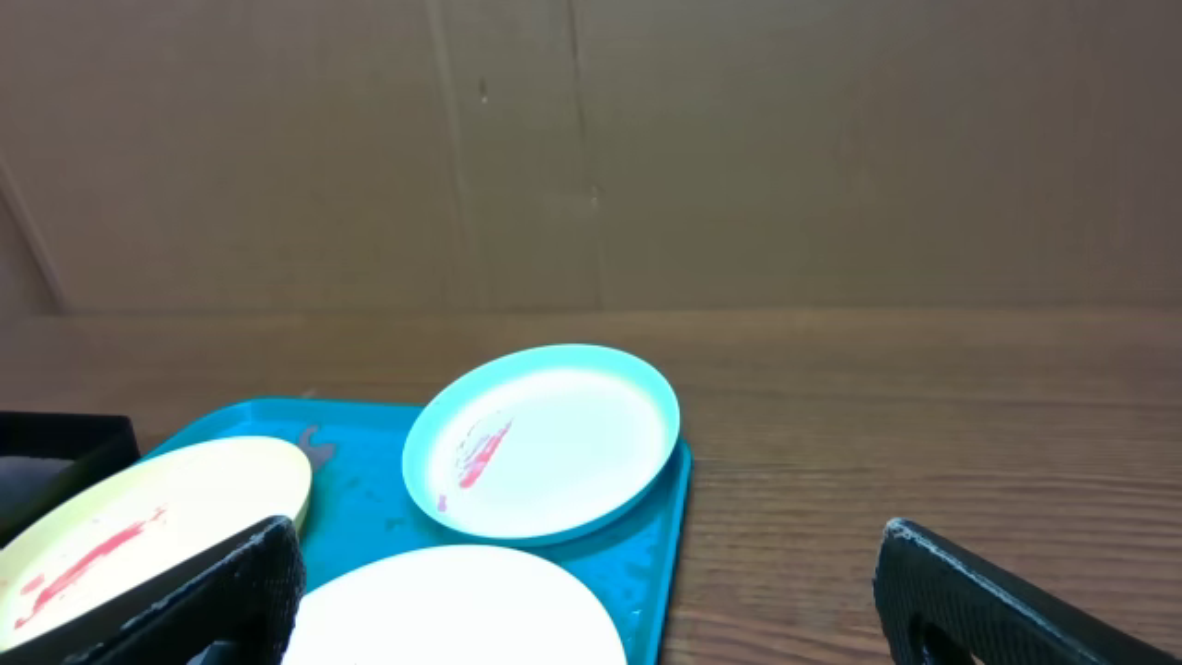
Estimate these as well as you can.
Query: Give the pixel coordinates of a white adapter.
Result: There isn't a white adapter in this view.
Query: At which pixel can you see a yellow-green plate, and how far away, in cm?
Result: [159, 518], 41 centimetres
Query: Point to a white plate.
Result: [453, 606]
Query: What does the light blue plate measure across? Roughly is fine.
Result: From the image, the width of the light blue plate is estimated at 18 centimetres.
